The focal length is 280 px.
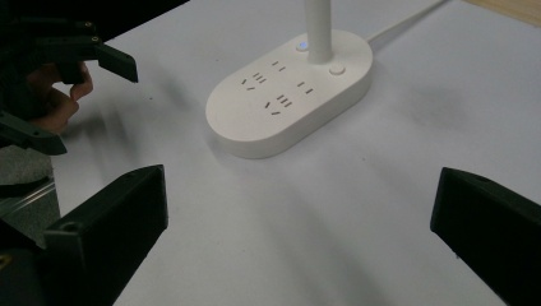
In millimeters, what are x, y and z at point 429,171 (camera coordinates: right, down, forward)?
(129, 15, 224)

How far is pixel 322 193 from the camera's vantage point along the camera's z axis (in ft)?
0.764

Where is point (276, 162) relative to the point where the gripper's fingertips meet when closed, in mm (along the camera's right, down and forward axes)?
(-3, 3, 146)

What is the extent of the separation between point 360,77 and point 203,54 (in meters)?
0.222

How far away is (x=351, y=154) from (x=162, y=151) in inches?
7.58

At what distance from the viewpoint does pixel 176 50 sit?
395 millimetres

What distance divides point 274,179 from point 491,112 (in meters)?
0.200

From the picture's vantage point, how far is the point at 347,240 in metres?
0.208

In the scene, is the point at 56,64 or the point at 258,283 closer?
the point at 258,283

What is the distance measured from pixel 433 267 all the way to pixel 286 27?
32.4cm

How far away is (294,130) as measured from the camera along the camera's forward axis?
9.75 inches

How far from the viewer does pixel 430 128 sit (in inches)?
9.69

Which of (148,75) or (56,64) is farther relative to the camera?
(148,75)

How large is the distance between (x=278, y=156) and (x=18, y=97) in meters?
0.242

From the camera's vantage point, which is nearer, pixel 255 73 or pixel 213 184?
pixel 213 184

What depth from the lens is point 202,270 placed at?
217mm

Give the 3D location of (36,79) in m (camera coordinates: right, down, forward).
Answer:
(-0.233, -0.073, 0.274)

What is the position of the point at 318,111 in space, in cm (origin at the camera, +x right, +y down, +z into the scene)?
(4.3, -3.7, 24.9)

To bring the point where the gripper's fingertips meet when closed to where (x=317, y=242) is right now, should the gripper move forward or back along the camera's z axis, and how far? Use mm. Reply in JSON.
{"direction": "forward", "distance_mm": 99}

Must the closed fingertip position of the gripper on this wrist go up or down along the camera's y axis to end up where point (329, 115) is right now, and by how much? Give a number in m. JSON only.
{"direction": "up", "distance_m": 0.042}

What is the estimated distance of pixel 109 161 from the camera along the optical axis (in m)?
0.302

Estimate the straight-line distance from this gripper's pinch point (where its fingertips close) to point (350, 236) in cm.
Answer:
12.3

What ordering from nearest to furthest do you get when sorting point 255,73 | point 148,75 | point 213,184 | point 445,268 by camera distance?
point 445,268 → point 213,184 → point 255,73 → point 148,75

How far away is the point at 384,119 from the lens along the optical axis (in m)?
0.261

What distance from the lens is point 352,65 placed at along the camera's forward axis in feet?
0.873

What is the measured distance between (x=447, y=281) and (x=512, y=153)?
119mm

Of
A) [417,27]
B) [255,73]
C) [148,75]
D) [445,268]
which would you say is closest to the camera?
[445,268]
